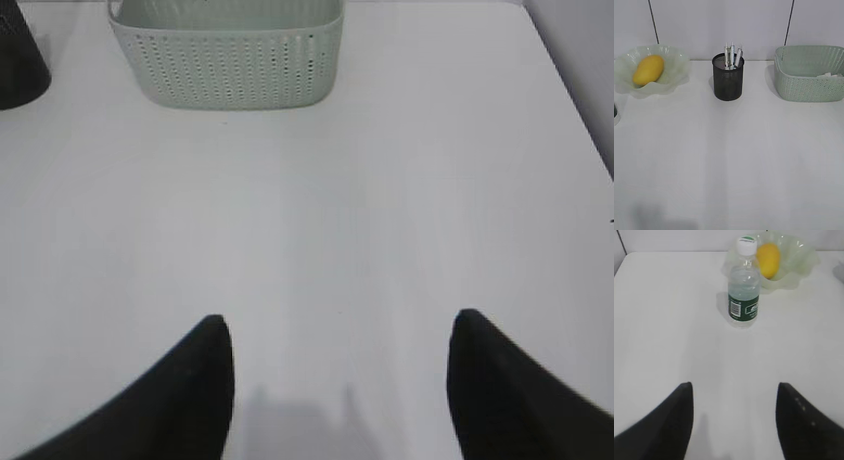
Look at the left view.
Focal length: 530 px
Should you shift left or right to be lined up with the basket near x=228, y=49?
left
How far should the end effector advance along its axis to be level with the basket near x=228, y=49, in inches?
15.0
